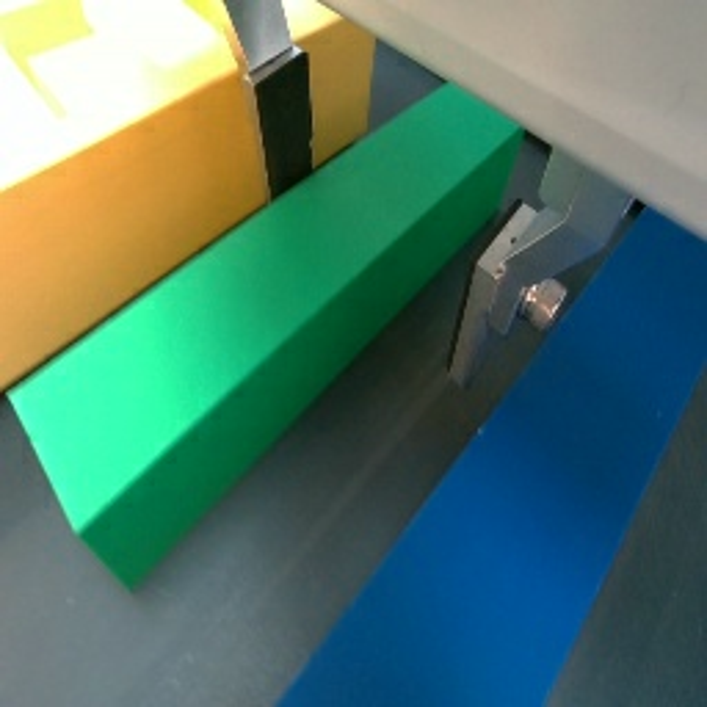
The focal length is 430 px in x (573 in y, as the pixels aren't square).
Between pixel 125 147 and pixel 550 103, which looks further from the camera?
pixel 125 147

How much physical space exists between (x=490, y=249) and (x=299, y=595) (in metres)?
0.093

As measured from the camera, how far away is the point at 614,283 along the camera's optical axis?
0.143 m

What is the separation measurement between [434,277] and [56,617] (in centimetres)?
16.0

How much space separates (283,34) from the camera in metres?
0.154

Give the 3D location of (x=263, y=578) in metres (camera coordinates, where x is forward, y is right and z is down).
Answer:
(0.127, -0.024, 0.050)

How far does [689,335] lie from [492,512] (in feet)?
0.284

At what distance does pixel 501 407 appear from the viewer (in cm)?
11.6

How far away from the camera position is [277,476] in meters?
0.141

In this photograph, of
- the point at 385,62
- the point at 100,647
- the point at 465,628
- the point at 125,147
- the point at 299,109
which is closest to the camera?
the point at 465,628

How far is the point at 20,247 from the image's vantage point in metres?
0.127

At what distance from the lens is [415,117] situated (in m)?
0.180

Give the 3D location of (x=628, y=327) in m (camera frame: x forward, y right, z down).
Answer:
(0.134, 0.089, -0.006)

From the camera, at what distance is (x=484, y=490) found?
105mm

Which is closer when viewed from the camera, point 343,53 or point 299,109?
point 299,109

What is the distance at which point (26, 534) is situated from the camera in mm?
126

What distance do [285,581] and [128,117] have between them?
11.8cm

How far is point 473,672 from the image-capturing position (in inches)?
3.39

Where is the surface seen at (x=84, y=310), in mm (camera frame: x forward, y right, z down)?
(152, -93, -11)

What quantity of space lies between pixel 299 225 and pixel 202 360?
0.161ft

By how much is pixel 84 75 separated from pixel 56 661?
0.445 ft

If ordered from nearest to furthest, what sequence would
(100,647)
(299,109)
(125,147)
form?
(100,647), (125,147), (299,109)

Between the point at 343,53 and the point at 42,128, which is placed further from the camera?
the point at 343,53
